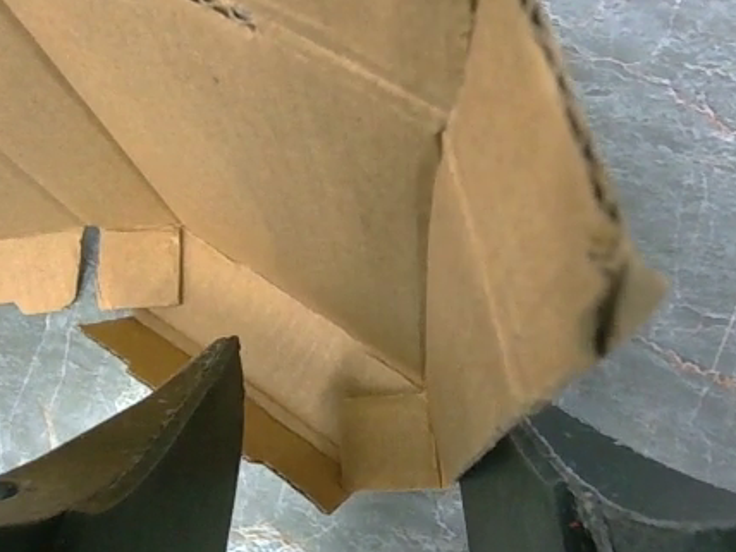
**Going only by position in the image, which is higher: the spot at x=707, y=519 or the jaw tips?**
The jaw tips

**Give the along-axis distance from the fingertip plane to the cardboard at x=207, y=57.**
0.006 m

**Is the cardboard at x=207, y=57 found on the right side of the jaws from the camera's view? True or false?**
False

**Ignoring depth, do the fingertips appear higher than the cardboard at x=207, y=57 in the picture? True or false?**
False

